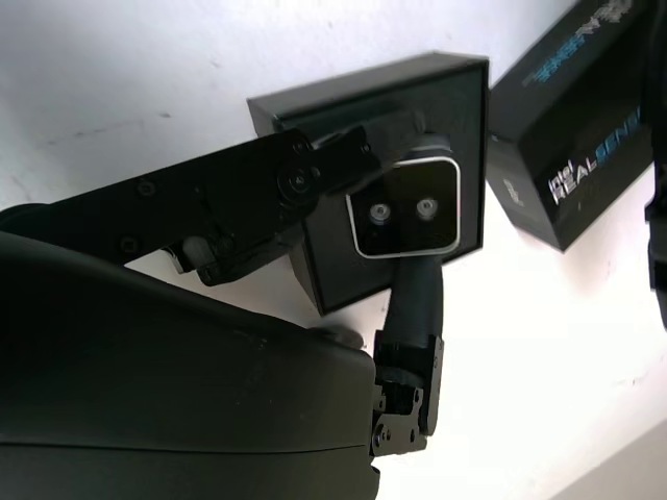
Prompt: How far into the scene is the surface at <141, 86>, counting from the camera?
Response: Maybe 15 cm.

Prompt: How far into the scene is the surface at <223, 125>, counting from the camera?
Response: Maybe 16 cm.

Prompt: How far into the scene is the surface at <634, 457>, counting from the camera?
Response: Maybe 62 cm.

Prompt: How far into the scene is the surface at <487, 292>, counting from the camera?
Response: Maybe 29 cm.

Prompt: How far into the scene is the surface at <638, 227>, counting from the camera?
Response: Maybe 34 cm.

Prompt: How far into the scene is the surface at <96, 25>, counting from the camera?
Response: Maybe 13 cm.

